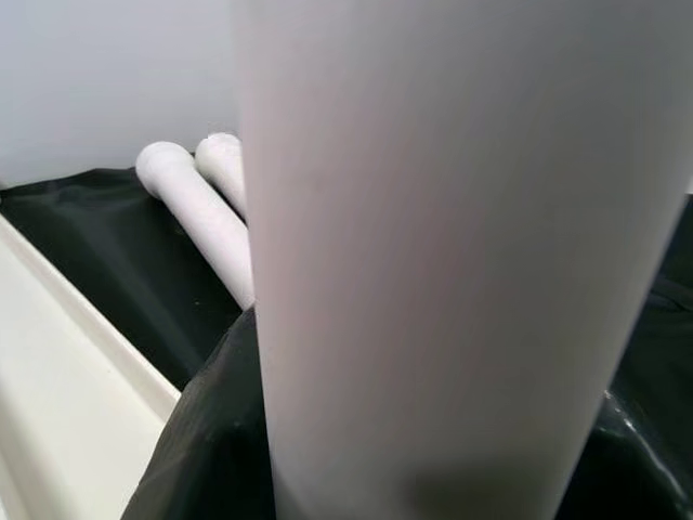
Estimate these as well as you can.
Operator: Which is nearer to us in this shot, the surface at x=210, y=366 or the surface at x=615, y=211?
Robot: The surface at x=615, y=211
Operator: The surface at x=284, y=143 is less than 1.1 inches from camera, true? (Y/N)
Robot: N
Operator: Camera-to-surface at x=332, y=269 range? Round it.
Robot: Approximately 2 inches
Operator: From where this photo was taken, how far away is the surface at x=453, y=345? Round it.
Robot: Approximately 2 inches
